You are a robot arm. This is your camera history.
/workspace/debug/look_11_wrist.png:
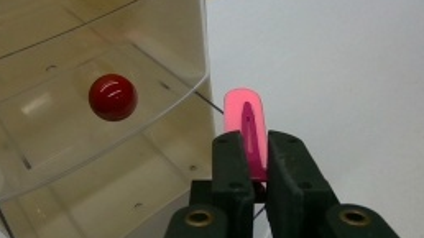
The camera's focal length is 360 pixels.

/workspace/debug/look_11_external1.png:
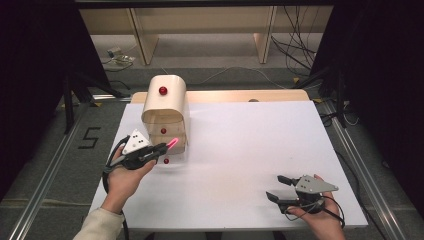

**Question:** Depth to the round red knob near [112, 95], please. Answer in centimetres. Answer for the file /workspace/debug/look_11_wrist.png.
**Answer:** 12.8cm.

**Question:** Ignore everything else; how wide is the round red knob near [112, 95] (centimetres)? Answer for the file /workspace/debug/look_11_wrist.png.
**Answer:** 1.7cm.

